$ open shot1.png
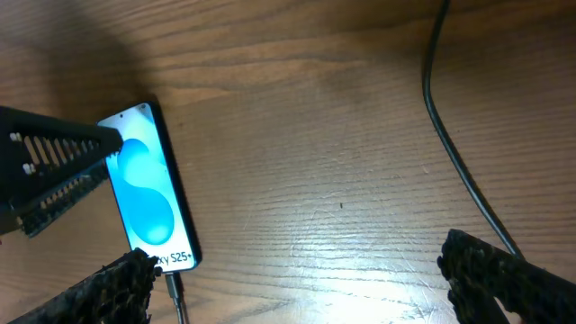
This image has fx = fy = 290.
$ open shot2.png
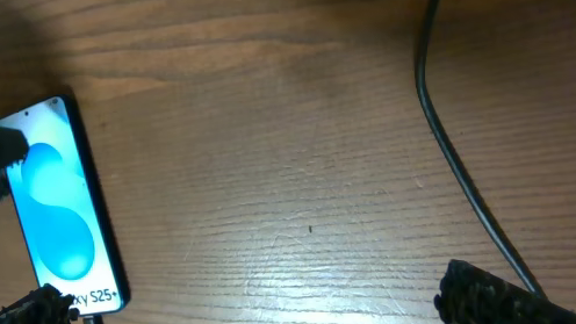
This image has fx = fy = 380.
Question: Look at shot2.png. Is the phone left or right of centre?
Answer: left

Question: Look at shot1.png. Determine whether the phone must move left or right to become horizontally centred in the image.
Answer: right

